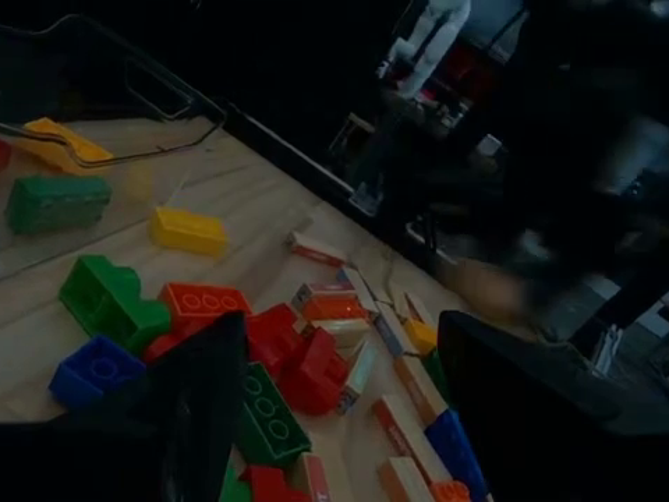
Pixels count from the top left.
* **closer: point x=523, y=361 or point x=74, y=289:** point x=523, y=361
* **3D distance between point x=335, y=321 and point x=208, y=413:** 34 cm
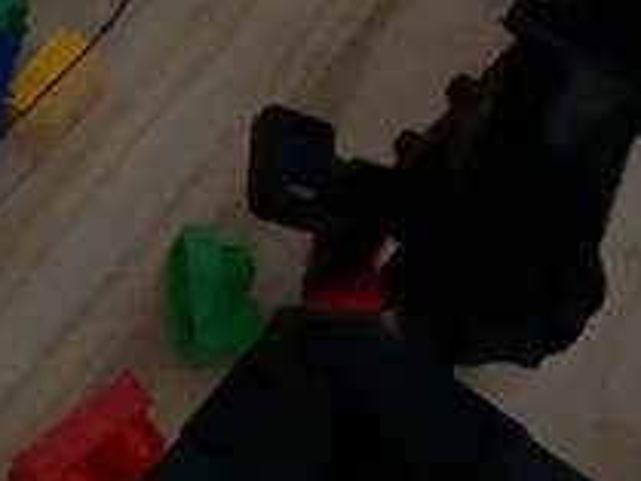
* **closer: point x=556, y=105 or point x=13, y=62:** point x=556, y=105
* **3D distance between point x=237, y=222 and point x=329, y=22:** 19 cm
